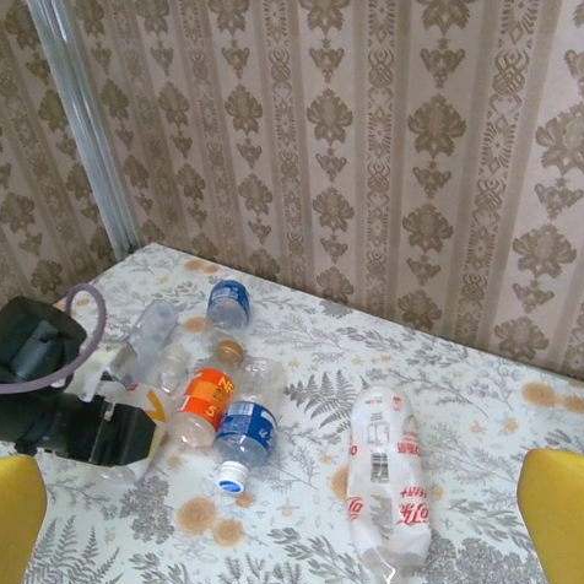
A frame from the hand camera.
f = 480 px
- TCP approach distance the blue-labelled bottle at (245, 432): 0.342 metres
- the blue-labelled bottle at (245, 432) left-right relation to gripper: left
